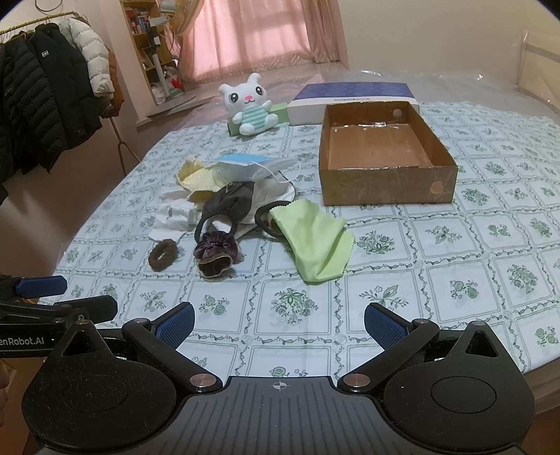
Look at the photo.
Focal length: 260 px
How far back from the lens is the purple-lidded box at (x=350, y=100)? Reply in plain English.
About 0.591 m.
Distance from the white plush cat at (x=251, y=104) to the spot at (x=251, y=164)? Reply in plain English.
Estimated: 0.379 m.
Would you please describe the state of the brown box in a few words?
Open at the top, empty
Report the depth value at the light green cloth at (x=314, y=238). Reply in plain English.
Estimated at 0.332 m.
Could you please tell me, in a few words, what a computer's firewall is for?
Blocking unwanted network traffic
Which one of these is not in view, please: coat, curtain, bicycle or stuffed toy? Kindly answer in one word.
Bicycle
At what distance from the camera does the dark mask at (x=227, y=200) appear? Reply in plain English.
Roughly 0.359 m from the viewpoint.
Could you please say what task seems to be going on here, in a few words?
Sorting or packing fabric items
